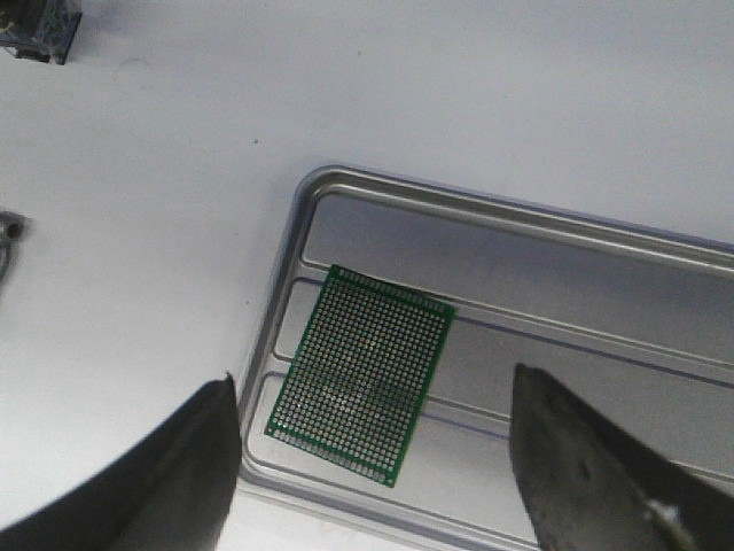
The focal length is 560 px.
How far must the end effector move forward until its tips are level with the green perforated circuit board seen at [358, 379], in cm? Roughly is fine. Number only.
12
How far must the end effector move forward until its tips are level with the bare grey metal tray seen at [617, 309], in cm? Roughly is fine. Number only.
13
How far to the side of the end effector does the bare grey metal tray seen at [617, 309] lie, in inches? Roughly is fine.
right: 4
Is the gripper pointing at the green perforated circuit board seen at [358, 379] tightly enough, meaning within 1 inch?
no
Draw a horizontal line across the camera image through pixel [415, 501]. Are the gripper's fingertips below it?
no
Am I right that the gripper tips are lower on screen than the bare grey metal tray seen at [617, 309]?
yes
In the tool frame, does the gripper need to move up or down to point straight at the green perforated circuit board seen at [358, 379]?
down
